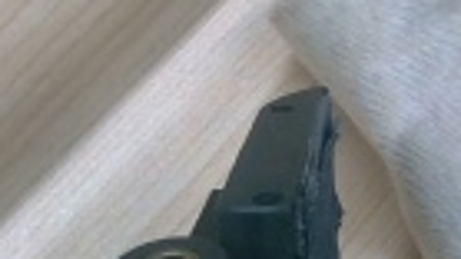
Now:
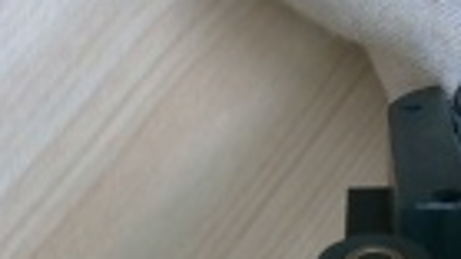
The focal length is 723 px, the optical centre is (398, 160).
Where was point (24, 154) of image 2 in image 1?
[161, 197]
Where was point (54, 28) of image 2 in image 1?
[190, 102]
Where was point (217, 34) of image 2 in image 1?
hidden
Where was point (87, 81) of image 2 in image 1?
[212, 143]
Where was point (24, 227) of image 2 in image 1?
hidden
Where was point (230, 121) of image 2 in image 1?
hidden
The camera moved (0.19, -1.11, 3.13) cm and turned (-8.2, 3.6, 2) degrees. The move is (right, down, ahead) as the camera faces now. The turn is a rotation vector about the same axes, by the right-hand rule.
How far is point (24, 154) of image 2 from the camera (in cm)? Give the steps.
Same point in image 1: (161, 197)
Lens distortion: small
Corrected for the turn = (161, 197) rotated by (8.2, -3.6, -2) degrees = (109, 102)
Parallax in x = 109 - 24 = 85 px
Pixels from centre = 109 - 398 = -289 px
Depth = (focal length × move right - pixels from centre × move ahead) / parallax = (723 × 0.19 - (-289) × 3.13) / 85 = (137.37 - (-904.57)) / 85 = 1041.94 / 85 = 12.3 cm
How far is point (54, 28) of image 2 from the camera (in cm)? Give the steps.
Same point in image 1: (190, 102)
Lens distortion: small
Corrected for the turn = (190, 102) rotated by (8.2, -3.6, -2) degrees = (131, 2)
Parallax in x = 131 - 54 = 77 px
Pixels from centre = 131 - 398 = -267 px
Depth = (focal length × move right - pixels from centre × move ahead) / parallax = (723 × 0.19 - (-267) × 3.13) / 77 = (137.37 - (-835.71)) / 77 = 973.08 / 77 = 12.6 cm
